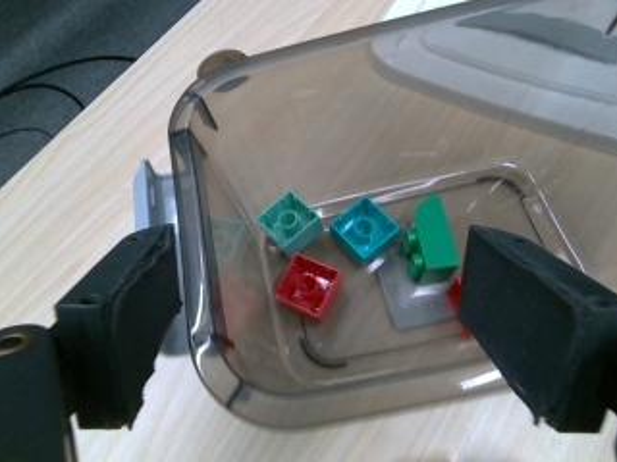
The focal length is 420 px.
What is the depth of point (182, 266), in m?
0.16
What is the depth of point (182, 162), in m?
0.19
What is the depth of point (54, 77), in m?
1.34
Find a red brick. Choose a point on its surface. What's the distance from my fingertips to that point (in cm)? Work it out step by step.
Where the fingertips would meet: at (319, 259), depth ≈ 11.4 cm
Red brick: at (309, 285), depth ≈ 26.6 cm
Ahead = object depth − fingertip depth = 26.6 − 11.4 = 15.2 cm
Right of the fingertips ≈ 0.7 cm
Down from the fingertips ≈ 2.7 cm
Distance = √(ahead² + right² + down²) = √(15.2² + 0.7² + 2.7²) = 15.5 cm
